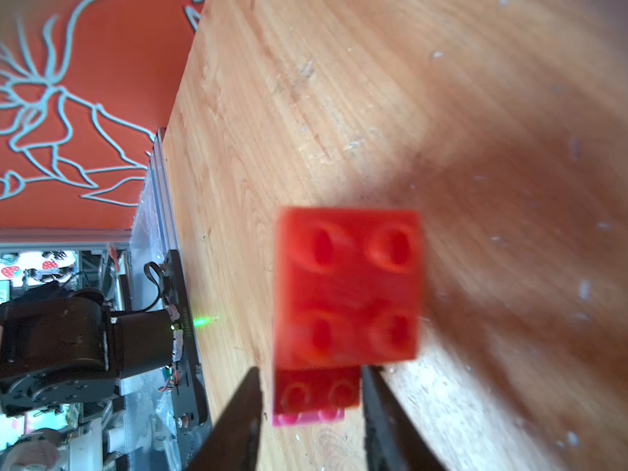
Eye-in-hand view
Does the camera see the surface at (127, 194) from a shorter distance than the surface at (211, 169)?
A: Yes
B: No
B: No
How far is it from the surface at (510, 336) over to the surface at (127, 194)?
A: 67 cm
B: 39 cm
A: 67 cm
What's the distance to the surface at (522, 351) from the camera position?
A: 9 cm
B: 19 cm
A: 9 cm
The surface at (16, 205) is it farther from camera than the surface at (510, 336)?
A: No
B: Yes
B: Yes
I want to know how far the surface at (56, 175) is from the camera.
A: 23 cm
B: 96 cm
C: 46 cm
C: 46 cm
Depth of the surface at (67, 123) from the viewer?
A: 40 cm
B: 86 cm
A: 40 cm
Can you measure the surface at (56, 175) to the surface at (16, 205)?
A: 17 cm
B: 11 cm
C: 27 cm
B: 11 cm
